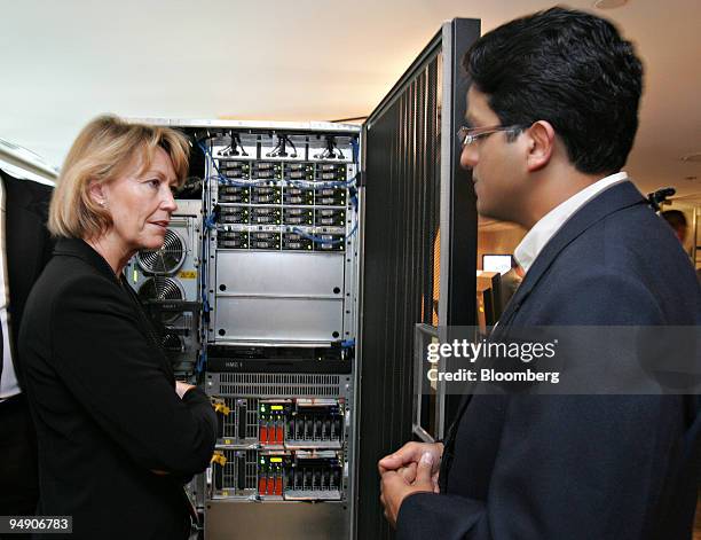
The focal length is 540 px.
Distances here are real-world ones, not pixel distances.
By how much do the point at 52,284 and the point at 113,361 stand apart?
0.67ft

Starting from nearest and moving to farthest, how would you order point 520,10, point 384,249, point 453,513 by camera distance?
point 453,513
point 384,249
point 520,10

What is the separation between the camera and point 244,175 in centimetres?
236

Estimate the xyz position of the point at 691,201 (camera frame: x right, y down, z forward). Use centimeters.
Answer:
(654, -132, 1032)

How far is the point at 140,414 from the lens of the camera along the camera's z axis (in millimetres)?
1074

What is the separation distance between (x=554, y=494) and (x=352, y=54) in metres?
4.15

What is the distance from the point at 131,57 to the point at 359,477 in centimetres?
385

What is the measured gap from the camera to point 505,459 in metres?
0.67

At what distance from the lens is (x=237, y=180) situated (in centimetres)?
234

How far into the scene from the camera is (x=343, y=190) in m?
2.38

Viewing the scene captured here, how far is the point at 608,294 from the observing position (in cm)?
63

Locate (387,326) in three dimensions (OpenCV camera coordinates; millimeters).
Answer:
(123, 186, 1782)

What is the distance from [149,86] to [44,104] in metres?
1.51

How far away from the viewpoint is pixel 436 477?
1.05 meters

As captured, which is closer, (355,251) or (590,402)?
(590,402)

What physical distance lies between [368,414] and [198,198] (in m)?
1.19

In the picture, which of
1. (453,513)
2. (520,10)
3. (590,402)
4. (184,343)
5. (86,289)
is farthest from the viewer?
(520,10)

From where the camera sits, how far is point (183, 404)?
115cm

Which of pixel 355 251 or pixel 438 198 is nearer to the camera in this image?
pixel 438 198

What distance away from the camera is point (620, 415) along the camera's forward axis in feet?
2.00

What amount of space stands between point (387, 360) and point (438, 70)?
3.02ft

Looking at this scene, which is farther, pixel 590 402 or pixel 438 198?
pixel 438 198

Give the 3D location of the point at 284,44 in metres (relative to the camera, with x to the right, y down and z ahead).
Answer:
(-0.50, -1.70, 4.06)
